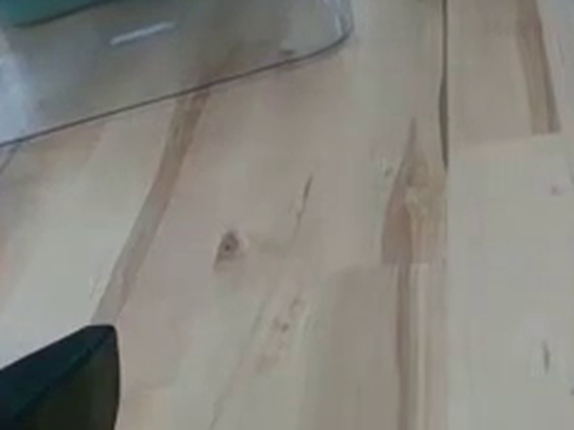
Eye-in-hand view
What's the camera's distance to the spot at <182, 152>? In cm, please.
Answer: 37.6
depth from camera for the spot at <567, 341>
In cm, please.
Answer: 23.0
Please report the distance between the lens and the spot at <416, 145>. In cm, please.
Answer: 32.7
